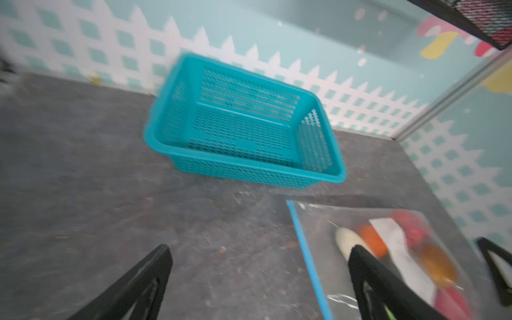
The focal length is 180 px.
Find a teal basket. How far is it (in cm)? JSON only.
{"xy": [235, 124], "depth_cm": 46.9}
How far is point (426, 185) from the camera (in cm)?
61.5
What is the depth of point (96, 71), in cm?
41.5
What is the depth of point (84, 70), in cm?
41.0
